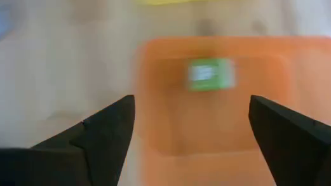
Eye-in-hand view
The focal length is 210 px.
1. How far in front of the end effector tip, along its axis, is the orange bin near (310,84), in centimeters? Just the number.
13.4
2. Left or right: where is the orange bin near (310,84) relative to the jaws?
right
